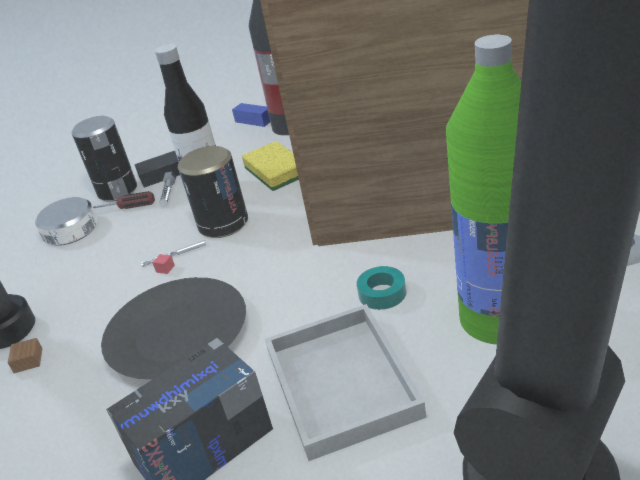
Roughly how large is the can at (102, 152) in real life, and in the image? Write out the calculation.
Real size ≈ 12.8 cm
Opposite edges: (89, 118), (120, 196)
Apparent size = sqrt((120 - 89)^2 + (196 - 118)^2) = 84 px
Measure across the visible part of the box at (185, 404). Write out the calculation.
Real size ≈ 10.4 cm
Opposite edges: (165, 372), (224, 464)
Apparent size = sqrt((224 - 165)^2 + (464 - 372)^2) = 109 px
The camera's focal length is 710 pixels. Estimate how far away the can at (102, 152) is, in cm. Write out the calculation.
Distance from the camera = focal length * real size / apparent size = 710 * 12.8 / 84 = 108.2 cm
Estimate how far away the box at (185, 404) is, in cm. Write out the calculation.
Distance from the camera = focal length * real size / apparent size = 710 * 10.4 / 109 = 67.7 cm
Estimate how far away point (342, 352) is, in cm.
76.4
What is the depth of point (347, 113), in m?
0.822
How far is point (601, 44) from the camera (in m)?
0.319
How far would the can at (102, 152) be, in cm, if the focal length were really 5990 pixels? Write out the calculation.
Distance from the camera = focal length * real size / apparent size = 5990 * 12.8 / 84 = 912.8 cm
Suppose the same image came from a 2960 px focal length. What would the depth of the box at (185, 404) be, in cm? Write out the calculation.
Distance from the camera = focal length * real size / apparent size = 2960 * 10.4 / 109 = 282.4 cm
